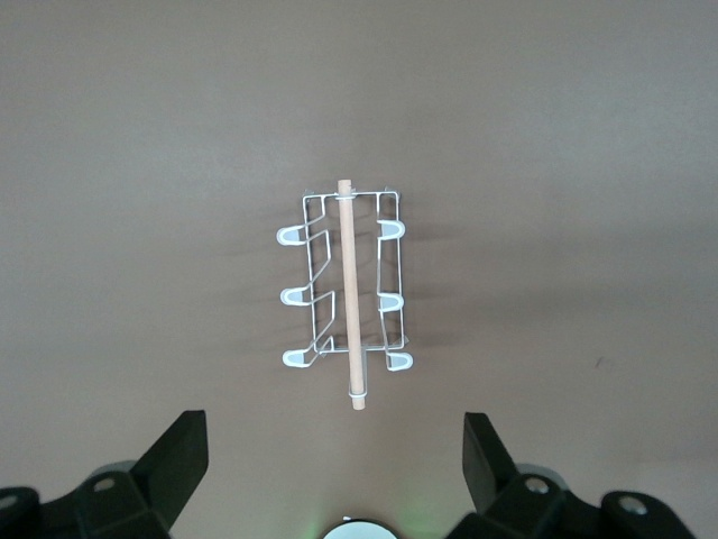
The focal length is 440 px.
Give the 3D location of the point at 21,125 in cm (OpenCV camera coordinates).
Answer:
(-47.5, -20.8, 60.2)

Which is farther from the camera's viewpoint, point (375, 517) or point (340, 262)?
point (375, 517)

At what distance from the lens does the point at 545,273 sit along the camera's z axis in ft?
2.075

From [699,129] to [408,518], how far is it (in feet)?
2.373

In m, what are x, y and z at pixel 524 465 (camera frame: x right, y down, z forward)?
(0.258, 0.304, 0.688)

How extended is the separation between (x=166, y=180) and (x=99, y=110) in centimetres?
12.9

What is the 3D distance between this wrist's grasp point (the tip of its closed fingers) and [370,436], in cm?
55.4

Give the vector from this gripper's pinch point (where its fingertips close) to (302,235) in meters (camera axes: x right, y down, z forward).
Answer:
(-0.075, -0.118, 0.456)

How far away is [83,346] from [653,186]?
0.872 m

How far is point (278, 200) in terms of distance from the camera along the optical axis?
0.618m

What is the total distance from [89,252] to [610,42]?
78.6 cm

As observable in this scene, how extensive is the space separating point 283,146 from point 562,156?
1.277 feet

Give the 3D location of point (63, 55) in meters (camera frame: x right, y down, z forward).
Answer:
(-0.406, -0.296, 0.585)

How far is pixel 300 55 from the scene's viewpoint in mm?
582

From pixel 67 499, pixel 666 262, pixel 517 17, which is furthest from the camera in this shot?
pixel 666 262

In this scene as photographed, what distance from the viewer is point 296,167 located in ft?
2.000

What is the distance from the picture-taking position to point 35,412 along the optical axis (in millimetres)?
681

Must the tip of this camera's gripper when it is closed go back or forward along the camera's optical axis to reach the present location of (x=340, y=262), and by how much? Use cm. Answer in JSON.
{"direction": "forward", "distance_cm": 46.9}

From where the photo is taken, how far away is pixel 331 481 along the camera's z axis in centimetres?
69.9

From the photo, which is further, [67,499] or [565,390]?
[565,390]

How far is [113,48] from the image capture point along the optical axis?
0.583 meters

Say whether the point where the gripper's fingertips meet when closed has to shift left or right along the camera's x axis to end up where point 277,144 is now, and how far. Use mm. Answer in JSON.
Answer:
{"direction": "left", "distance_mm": 108}

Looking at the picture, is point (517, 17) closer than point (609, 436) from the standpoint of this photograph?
Yes

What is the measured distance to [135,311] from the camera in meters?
0.650

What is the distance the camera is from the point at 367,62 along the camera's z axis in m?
0.583

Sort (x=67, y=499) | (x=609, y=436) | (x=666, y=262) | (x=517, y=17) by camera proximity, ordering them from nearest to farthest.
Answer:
(x=67, y=499) < (x=517, y=17) < (x=666, y=262) < (x=609, y=436)

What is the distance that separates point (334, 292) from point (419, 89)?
306 millimetres
